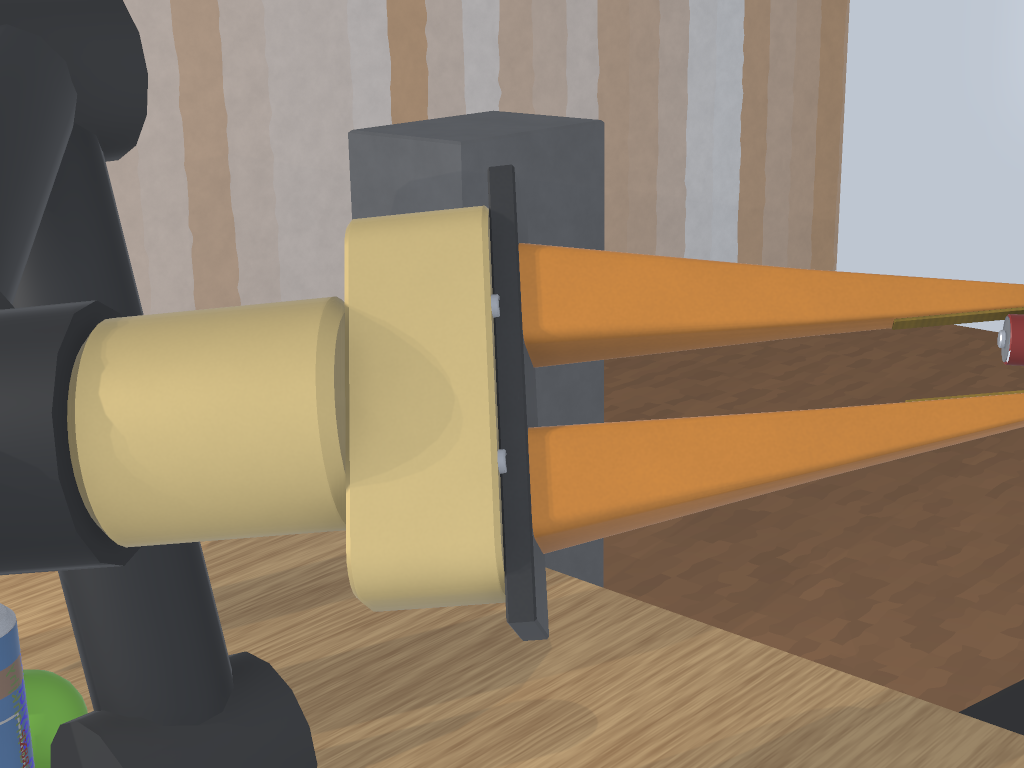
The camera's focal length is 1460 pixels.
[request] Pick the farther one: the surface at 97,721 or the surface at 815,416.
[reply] the surface at 97,721
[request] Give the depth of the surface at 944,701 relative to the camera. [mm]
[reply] approximately 2539mm
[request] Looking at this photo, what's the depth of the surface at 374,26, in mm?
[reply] approximately 4313mm
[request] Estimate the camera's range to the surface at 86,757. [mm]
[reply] approximately 588mm
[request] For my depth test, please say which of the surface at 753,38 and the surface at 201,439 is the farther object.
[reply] the surface at 753,38
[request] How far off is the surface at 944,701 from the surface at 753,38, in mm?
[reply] approximately 3266mm
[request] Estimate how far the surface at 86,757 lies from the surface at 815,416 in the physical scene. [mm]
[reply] approximately 401mm
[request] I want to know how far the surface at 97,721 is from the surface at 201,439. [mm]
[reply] approximately 335mm
